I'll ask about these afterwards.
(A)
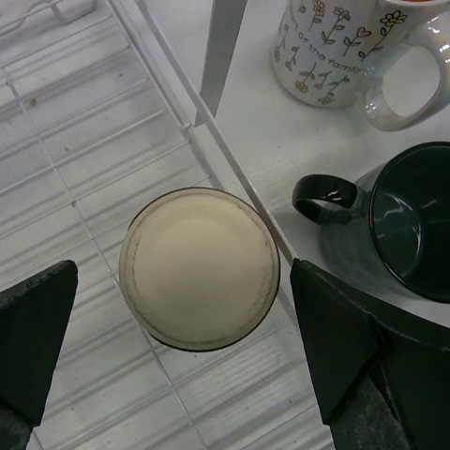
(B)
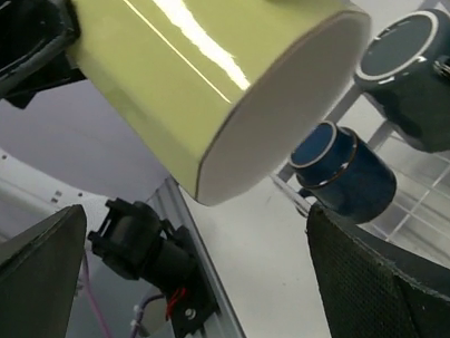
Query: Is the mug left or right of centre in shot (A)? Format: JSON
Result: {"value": "right"}
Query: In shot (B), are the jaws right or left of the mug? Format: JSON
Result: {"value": "left"}
